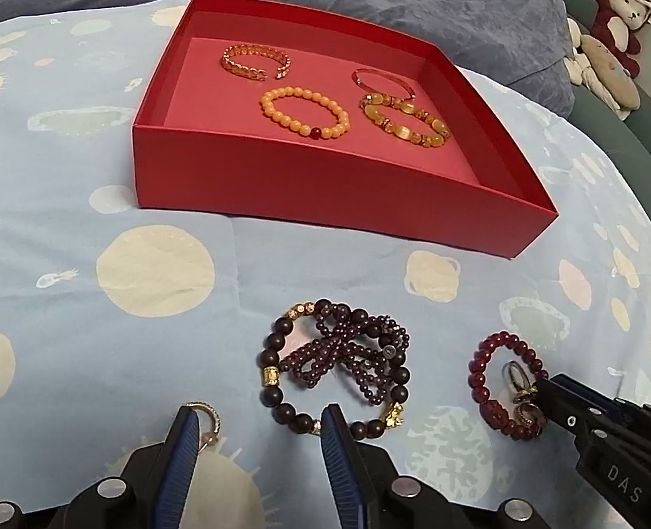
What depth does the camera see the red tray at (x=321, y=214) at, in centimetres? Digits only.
19.7
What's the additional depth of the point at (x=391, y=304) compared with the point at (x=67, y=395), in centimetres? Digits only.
7.5
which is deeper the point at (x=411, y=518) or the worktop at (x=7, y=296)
worktop at (x=7, y=296)
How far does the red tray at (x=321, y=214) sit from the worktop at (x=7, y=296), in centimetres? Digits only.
15.8
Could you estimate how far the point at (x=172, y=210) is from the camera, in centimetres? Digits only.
18.1
